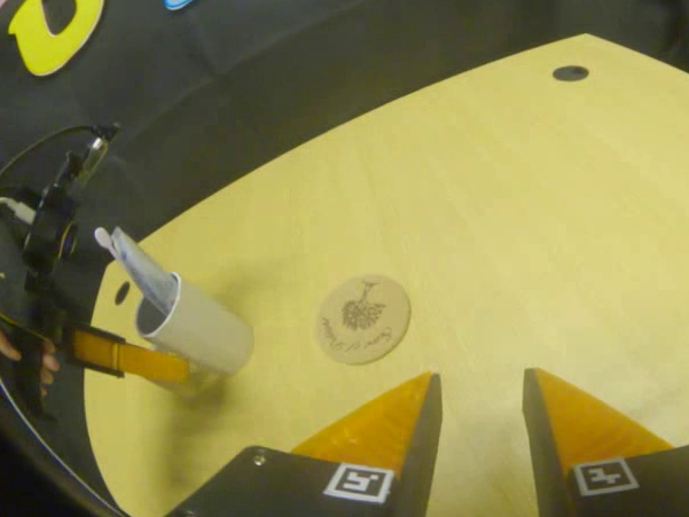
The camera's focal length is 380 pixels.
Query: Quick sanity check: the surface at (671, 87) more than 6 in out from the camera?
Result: yes
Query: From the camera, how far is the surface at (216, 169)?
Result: 64.5 cm
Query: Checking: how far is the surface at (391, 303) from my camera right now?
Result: 30.8 cm
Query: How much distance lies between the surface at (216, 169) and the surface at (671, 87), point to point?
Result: 74.5 cm
